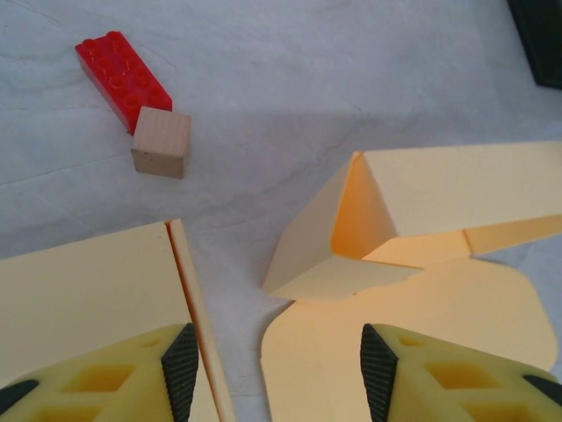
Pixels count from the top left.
1. Is the wooden block at pixel (161, 140) at a distance of less than 20 cm from the tips of the gripper fingers?
yes
